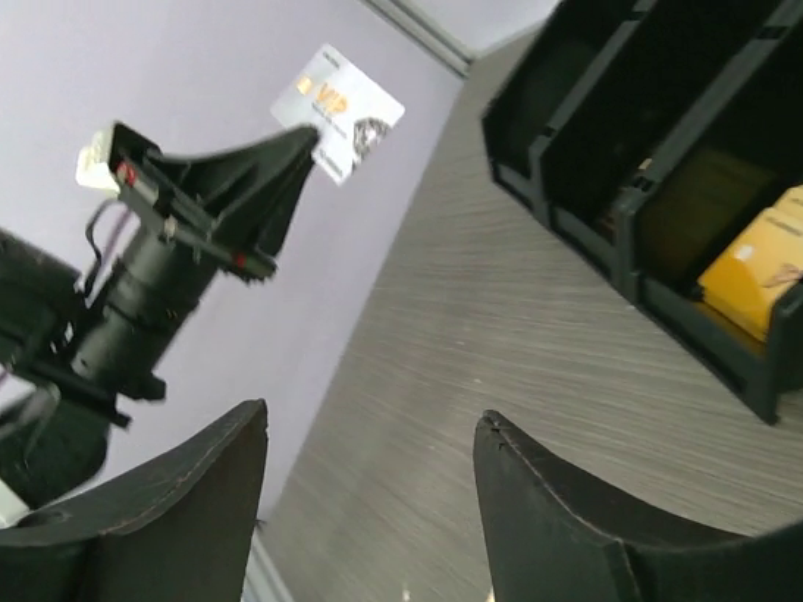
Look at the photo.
the card at (x=332, y=96) offset from the fingertips along pointing direction: 24.1 centimetres
gripper lateral delta to the card at (x=332, y=96): 2.5 centimetres left
